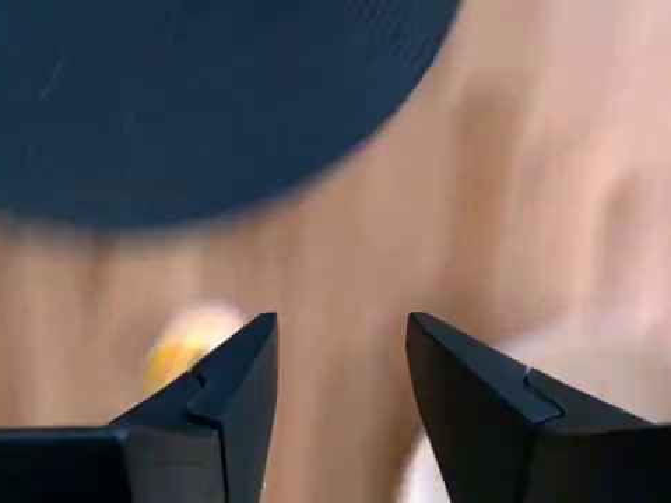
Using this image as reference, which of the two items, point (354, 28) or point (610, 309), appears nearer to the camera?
point (354, 28)

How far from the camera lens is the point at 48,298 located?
0.709ft

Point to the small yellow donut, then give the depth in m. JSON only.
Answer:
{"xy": [188, 348], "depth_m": 0.230}

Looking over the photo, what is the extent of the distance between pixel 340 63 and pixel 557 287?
16.6 cm

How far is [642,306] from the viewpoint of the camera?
10.46 inches

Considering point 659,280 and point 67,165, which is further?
point 659,280

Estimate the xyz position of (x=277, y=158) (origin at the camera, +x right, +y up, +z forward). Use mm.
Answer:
(-29, 46, 222)

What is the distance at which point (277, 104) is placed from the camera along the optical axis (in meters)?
0.218

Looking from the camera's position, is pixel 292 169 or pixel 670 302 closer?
pixel 292 169

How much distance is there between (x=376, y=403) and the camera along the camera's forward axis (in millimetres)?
251

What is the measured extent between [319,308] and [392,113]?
0.344ft

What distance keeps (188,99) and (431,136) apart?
12.1 centimetres

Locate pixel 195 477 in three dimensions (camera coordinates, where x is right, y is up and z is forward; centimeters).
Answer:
(-1.6, -2.5, 4.9)

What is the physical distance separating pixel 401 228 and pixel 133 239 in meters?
0.135

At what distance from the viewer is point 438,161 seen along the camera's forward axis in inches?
9.27

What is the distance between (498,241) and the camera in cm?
24.7

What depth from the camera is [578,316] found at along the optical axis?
0.261 meters

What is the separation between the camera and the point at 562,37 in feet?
0.772
